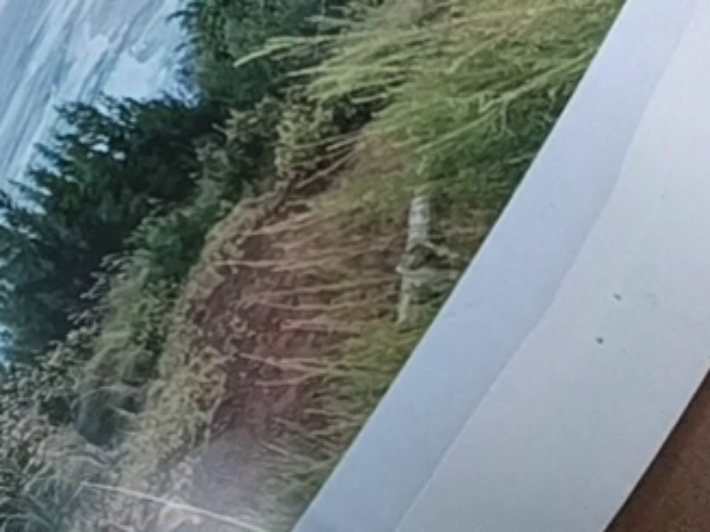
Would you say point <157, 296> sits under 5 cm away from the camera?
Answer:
No.
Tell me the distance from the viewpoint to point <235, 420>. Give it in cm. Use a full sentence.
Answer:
Point <235, 420> is at a depth of 12.5 cm.
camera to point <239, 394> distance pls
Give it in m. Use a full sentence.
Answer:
The distance between the lens and point <239, 394> is 0.125 m.
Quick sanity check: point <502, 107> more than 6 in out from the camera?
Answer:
No.
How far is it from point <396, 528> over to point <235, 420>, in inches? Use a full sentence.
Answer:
Measured point to point, point <396, 528> and point <235, 420> are 1.3 in apart.
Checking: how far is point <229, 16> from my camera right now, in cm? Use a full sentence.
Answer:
Point <229, 16> is at a depth of 13.4 cm.
